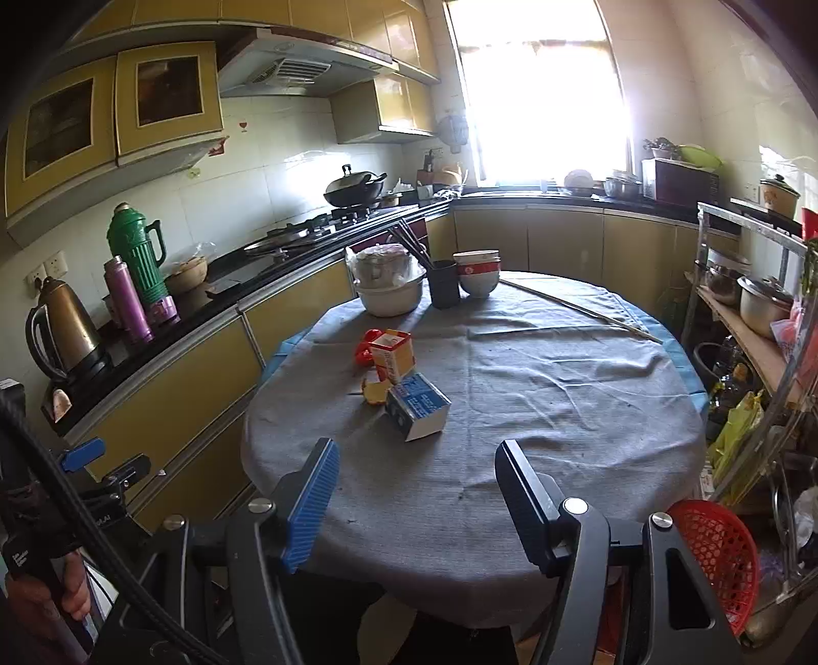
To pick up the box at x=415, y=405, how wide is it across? 7.4 centimeters
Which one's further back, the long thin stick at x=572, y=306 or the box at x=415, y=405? the long thin stick
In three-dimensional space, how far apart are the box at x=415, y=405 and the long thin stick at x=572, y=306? 48.2 centimeters
